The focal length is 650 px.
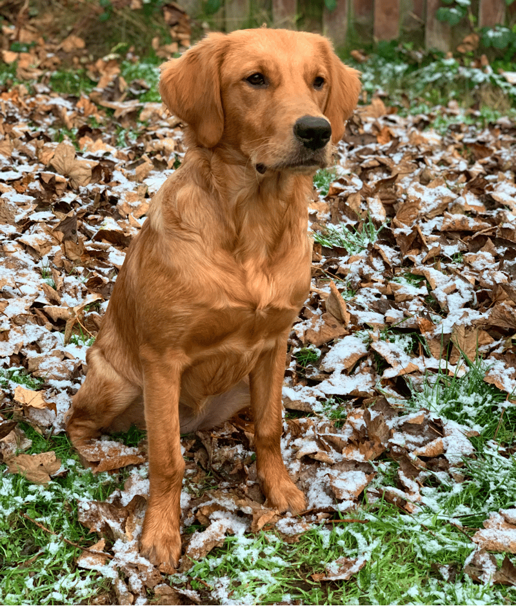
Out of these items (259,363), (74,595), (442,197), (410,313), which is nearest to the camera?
(74,595)

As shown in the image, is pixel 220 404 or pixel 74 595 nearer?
pixel 74 595

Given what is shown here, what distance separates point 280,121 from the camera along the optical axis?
237 centimetres

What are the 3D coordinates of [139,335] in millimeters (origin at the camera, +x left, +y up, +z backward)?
(475, -129, -2617)

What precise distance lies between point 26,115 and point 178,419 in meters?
4.53

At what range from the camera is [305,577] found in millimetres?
2453

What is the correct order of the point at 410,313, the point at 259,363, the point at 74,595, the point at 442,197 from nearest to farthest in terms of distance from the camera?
the point at 74,595
the point at 259,363
the point at 410,313
the point at 442,197

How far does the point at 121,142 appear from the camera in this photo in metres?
5.77

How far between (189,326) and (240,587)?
3.19 ft

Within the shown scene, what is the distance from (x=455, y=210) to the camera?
4.63 meters

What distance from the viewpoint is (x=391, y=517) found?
8.69 ft

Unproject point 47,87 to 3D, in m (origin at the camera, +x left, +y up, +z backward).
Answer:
(2.24, 2.29, -6.94)

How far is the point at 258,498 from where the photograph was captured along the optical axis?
2.89 metres

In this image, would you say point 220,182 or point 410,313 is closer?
point 220,182

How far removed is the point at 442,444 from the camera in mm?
2922

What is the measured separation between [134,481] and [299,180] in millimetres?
1479

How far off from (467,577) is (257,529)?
2.70 feet

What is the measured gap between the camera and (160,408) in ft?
8.44

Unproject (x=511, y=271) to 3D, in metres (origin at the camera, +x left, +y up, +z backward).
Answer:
(-1.49, 0.19, -3.84)

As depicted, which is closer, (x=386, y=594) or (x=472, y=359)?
(x=386, y=594)

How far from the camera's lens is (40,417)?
10.2 ft

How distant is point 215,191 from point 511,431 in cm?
173

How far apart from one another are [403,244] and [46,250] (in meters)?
2.29
